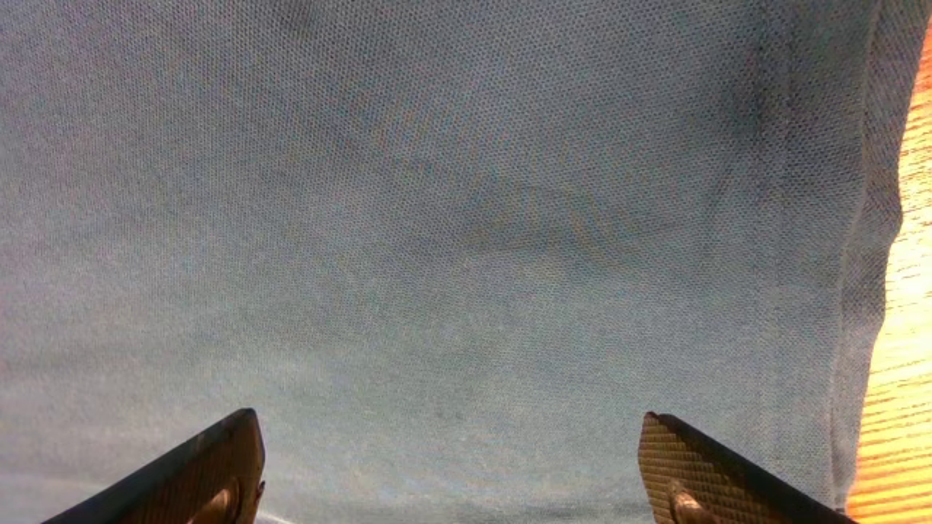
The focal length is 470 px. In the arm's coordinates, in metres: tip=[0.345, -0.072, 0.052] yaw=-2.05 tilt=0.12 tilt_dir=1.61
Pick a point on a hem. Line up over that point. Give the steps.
Hem: pixel (871, 291)
Where the gripper would land: (482, 277)
Error right in the picture ~ 0.113 m
Error up in the picture ~ 0.004 m
Picture right, in the arm's axes = (cos(yaw), sin(yaw)) = (cos(-2.05), sin(-2.05)) = (-0.461, -0.887)
Picture up, in the arm's axes = (-sin(yaw), cos(yaw)) = (0.887, -0.461)
Move = error right * picture right + error up * picture up = 0.113 * (-0.461, -0.887) + 0.004 * (0.887, -0.461) = (-0.049, -0.102) m
Target = tip + move = (0.345, -0.072) + (-0.049, -0.102) = (0.296, -0.174) m
Distance to move = sqrt((-0.049)**2 + (-0.102)**2) = 0.113 m
Already lined up (within 0.02 m)? 0.113 >= 0.02, so no
